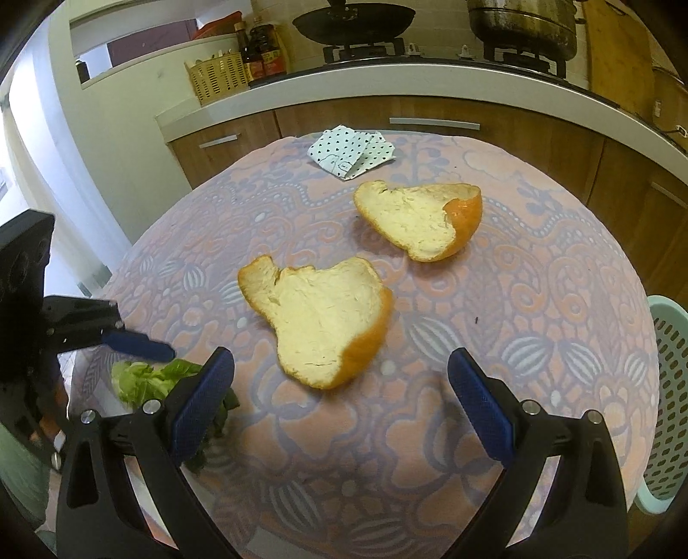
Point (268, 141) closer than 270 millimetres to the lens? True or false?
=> False.
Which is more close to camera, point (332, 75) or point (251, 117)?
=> Point (332, 75).
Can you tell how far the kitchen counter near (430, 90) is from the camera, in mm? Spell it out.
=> Two hundred ninety-eight millimetres.
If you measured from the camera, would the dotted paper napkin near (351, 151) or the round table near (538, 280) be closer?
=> The round table.
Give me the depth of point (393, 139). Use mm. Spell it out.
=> Three hundred seven millimetres.
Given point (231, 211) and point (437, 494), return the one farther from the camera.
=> Point (231, 211).
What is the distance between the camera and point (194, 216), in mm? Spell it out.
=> Two hundred eighty-one millimetres.
